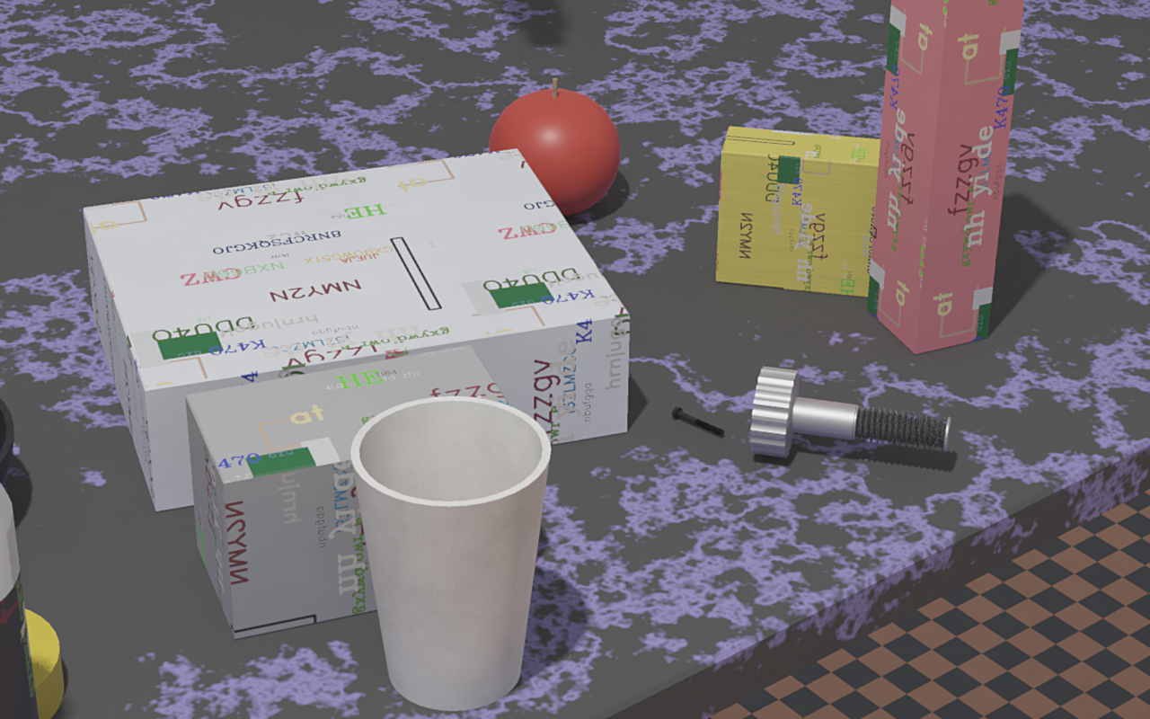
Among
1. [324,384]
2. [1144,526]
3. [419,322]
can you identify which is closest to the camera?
[324,384]

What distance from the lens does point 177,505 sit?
108.7cm

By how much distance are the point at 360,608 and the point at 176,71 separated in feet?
1.736

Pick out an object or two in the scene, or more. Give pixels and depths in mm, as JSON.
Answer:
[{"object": "cup", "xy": [452, 549], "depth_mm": 926}, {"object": "box", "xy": [797, 210], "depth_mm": 1230}]

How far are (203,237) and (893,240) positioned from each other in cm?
31.9

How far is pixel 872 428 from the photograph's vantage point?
1.110 m

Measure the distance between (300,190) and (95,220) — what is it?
97 mm

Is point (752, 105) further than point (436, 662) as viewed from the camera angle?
Yes

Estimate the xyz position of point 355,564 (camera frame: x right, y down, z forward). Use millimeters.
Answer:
(-87, 81, 1013)

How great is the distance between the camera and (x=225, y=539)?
39.05 inches

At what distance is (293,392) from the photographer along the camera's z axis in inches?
40.44

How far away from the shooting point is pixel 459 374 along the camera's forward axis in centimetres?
104.0

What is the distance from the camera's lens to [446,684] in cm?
96.7

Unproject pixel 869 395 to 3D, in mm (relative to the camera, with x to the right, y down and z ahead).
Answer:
(134, 17, 1172)

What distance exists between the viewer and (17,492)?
1.098 metres

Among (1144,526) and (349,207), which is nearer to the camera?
(349,207)

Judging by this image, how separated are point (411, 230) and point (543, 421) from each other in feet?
0.380

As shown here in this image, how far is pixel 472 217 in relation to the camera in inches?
46.64
